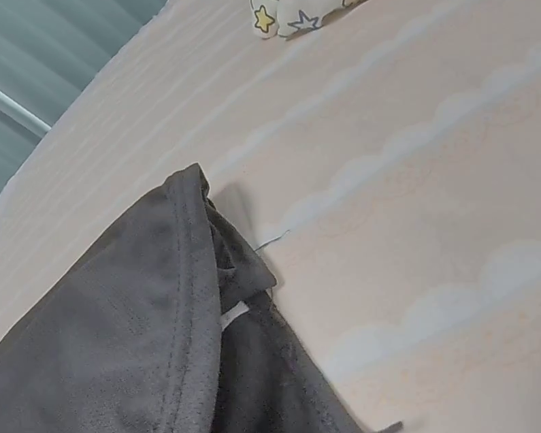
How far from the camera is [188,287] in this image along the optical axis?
129 millimetres

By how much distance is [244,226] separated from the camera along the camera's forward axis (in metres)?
0.193

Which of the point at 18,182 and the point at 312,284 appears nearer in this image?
the point at 312,284

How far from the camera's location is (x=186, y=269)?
0.137 meters

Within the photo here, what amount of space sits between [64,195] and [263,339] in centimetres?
45.1

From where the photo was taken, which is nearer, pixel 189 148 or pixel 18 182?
pixel 189 148

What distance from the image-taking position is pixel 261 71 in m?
0.297

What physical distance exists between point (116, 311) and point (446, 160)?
0.161 m

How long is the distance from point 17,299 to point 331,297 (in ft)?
1.298

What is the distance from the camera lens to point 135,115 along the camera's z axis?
457 mm

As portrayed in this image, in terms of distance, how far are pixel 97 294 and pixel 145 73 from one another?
0.515 meters

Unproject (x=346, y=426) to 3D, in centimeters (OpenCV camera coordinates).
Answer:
(2.8, 6.3, 10.0)

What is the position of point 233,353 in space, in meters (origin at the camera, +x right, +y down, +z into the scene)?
(-0.012, 0.051, 0.127)

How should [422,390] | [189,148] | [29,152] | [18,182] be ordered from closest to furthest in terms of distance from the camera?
[422,390], [189,148], [18,182], [29,152]

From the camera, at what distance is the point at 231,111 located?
11.21 inches

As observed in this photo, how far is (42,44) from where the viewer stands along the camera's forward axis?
1295 millimetres

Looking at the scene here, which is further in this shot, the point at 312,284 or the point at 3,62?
the point at 3,62

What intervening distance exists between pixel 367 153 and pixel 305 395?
0.377 ft

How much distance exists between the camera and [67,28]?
129.8cm

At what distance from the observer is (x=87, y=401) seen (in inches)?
4.96

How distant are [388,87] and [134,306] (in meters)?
0.174

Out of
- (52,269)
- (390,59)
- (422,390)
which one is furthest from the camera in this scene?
(52,269)

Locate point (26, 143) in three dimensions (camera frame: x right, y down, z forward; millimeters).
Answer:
(-1158, -437, 1521)
